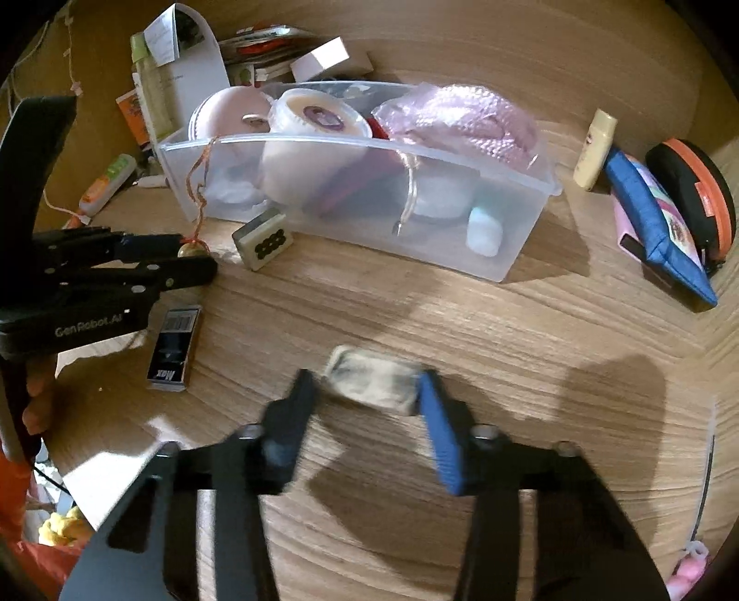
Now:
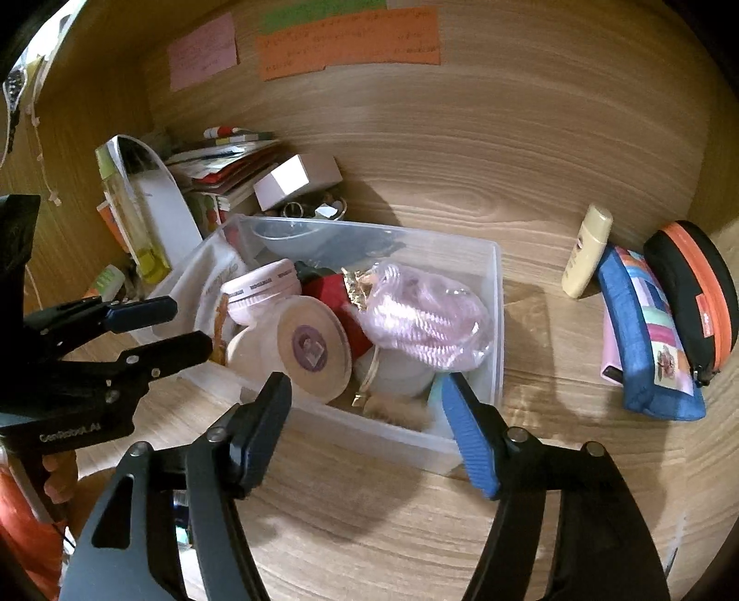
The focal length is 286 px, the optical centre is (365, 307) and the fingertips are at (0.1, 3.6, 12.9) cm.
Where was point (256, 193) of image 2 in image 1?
[292, 70]
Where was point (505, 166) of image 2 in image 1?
[520, 71]
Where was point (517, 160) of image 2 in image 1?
[531, 67]
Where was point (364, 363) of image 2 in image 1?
[401, 187]
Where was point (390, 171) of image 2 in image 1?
[417, 66]
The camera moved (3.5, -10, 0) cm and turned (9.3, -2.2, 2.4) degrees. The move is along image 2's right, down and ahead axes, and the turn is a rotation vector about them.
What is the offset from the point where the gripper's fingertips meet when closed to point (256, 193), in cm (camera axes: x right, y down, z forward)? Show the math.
In image 1: (292, 70)
Lens distortion: too large to triangulate
Depth ≈ 27.9 cm
Right of the camera ≈ -12.0 cm
Down from the camera ≈ -12.6 cm
Offset = (right, down, depth) − fingertips = (-12.0, -12.6, 27.9) − (0.1, 3.6, 12.9) = (-12.1, -16.2, 15.0) cm
If I closed now, would that point be between the fingertips? no
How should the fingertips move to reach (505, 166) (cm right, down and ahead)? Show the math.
In image 1: (520, 71)
Lens distortion: too large to triangulate
Depth ≈ 23.7 cm
Right of the camera ≈ 14.2 cm
Down from the camera ≈ -14.3 cm
Offset = (right, down, depth) − fingertips = (14.2, -14.3, 23.7) − (0.1, 3.6, 12.9) = (14.1, -17.9, 10.8) cm
If I closed now, would that point be between the fingertips? no
